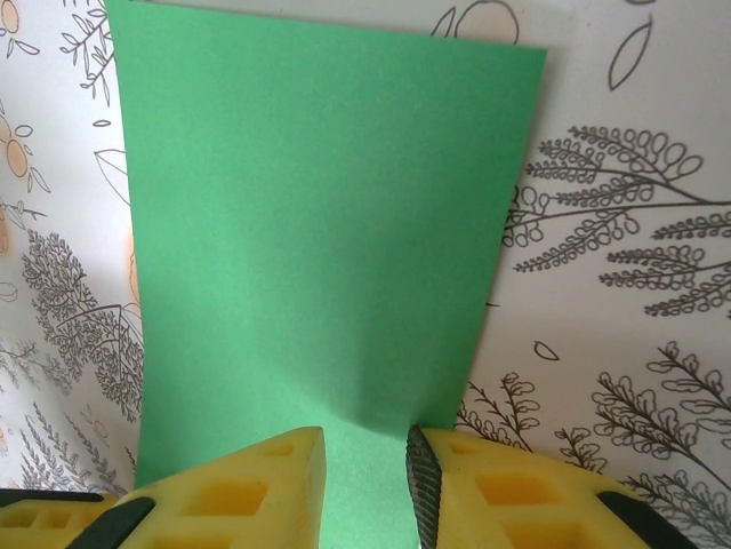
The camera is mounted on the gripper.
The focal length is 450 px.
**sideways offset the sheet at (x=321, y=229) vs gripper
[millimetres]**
Left by 10 millimetres

